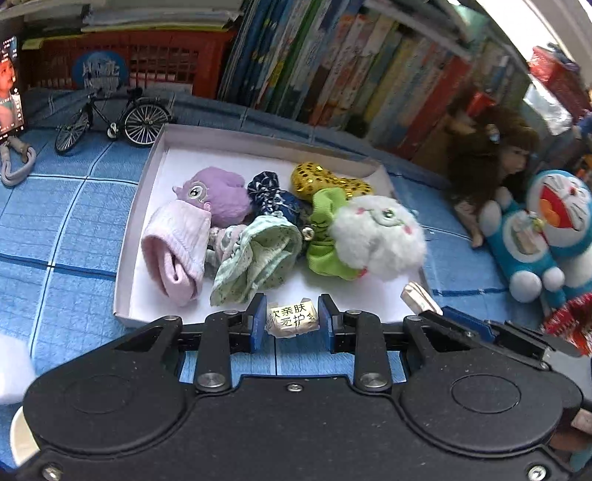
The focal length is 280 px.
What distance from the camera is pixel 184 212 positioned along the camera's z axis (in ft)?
0.65

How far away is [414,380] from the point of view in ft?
0.19

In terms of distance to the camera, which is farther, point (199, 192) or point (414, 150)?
point (414, 150)

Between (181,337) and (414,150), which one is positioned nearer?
(181,337)

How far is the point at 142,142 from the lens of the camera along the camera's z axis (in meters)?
0.30

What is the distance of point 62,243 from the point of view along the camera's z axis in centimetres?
19.6

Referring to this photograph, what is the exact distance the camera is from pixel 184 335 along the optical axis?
8.8cm

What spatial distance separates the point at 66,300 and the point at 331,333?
226 mm

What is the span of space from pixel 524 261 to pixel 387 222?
32.4cm

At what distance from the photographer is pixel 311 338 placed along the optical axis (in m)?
0.24

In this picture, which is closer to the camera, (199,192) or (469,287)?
(199,192)

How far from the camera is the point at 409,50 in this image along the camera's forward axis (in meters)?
0.34

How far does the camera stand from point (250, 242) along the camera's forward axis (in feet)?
0.62

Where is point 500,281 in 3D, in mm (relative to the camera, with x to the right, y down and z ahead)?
(366, 85, 387)

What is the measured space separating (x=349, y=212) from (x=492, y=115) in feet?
1.22

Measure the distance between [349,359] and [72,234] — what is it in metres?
0.29

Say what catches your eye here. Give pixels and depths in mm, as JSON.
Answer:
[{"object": "green scrunchie", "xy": [326, 236], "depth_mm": 260}, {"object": "green patterned cloth", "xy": [257, 259], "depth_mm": 195}, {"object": "blue checked cloth", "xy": [67, 207], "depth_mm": 215}, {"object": "white fluffy plush", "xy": [377, 236], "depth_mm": 234}, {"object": "purple plush", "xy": [218, 194], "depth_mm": 241}, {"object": "pink sock", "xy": [176, 248], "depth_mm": 179}]

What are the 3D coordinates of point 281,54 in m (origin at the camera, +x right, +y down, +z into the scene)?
(-0.018, -0.251, 0.328)
